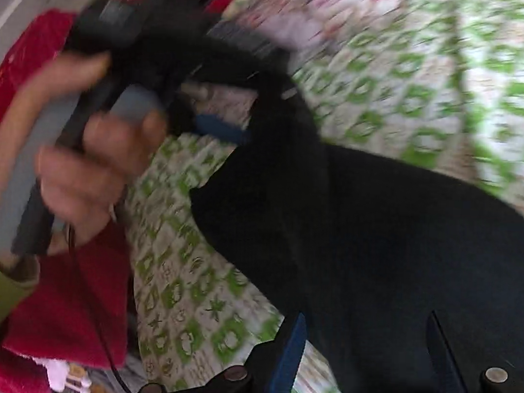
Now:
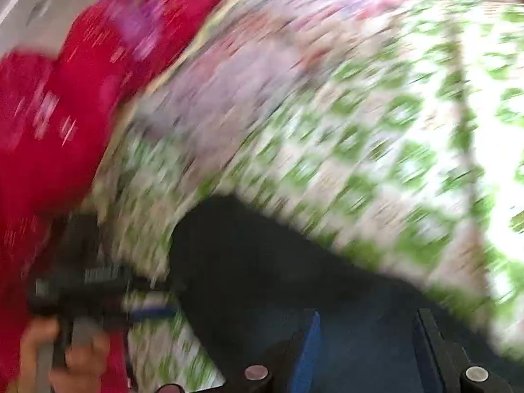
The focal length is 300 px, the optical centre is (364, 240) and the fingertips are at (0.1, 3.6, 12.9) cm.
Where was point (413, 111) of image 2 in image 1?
[416, 64]
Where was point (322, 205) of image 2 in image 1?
[338, 135]
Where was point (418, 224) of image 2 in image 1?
[420, 139]
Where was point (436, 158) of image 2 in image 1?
[434, 95]
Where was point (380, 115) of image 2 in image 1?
[389, 69]
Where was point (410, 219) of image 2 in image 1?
[413, 137]
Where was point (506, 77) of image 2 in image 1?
[495, 38]
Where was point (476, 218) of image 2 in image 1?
[468, 133]
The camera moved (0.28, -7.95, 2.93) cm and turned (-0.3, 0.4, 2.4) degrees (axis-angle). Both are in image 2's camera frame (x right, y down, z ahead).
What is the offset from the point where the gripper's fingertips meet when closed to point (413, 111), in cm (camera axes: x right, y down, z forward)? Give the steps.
Same point in image 1: (416, 64)
Lens distortion: too large to triangulate
Estimated depth: about 26.2 cm
Right of the camera: about 4.6 cm
Down from the camera: about -12.2 cm
Offset = (right, down, depth) - fingertips = (4.6, -12.2, 26.2) - (0.1, 3.6, 12.9) = (4.5, -15.8, 13.3) cm
Between the fingers? no
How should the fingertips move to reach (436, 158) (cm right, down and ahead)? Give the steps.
Same point in image 1: (434, 95)
Lens distortion: too large to triangulate
Estimated depth: about 23.4 cm
Right of the camera: about 5.9 cm
Down from the camera: about -6.7 cm
Offset = (right, down, depth) - fingertips = (5.9, -6.7, 23.4) - (0.1, 3.6, 12.9) = (5.8, -10.3, 10.5) cm
Between the fingers? no
